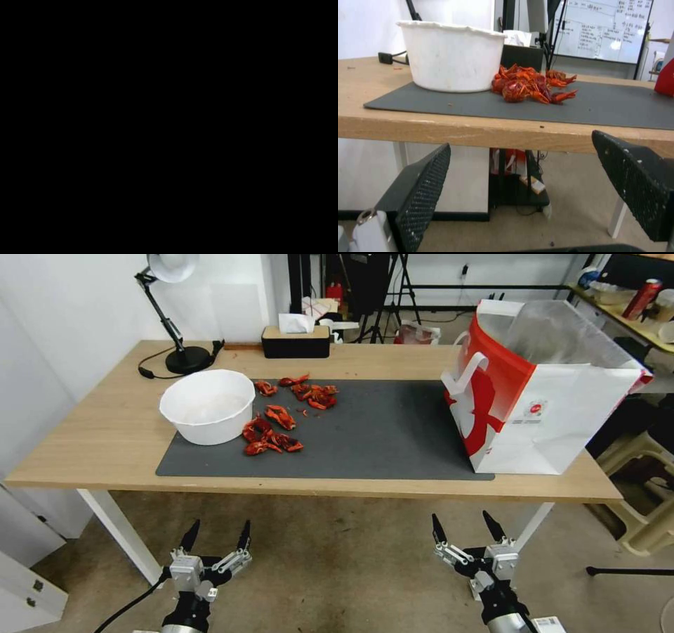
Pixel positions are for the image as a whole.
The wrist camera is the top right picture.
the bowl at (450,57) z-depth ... 0.299 meters.
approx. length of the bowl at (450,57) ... 0.183 meters.
